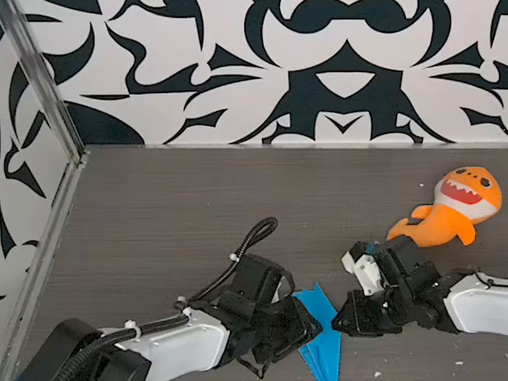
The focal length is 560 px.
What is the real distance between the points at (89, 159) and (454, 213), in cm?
79.0
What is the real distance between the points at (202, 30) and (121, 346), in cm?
73.0
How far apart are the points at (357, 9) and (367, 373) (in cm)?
64.2
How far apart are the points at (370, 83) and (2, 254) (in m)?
0.772
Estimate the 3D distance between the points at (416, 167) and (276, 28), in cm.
44.5
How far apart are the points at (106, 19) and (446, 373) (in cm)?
87.3
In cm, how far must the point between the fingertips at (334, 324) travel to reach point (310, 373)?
8.7
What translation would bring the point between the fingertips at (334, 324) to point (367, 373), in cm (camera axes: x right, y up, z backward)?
5.4, -7.5, 2.2
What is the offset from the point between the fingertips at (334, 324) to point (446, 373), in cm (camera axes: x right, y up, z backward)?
18.1, -7.5, 2.3
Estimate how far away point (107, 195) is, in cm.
120.3
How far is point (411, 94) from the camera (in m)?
1.193
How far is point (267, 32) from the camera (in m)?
1.071
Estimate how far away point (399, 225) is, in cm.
109.6
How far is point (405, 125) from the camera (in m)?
1.260
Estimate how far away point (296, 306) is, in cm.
84.0
